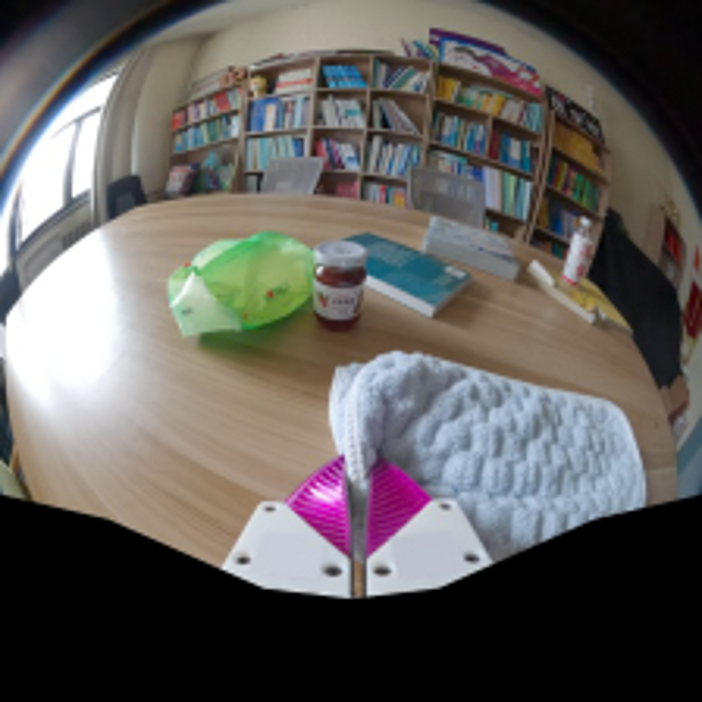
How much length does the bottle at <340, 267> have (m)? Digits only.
0.095

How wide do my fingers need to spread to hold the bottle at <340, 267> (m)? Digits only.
0.050

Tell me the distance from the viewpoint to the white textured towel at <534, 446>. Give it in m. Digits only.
0.182

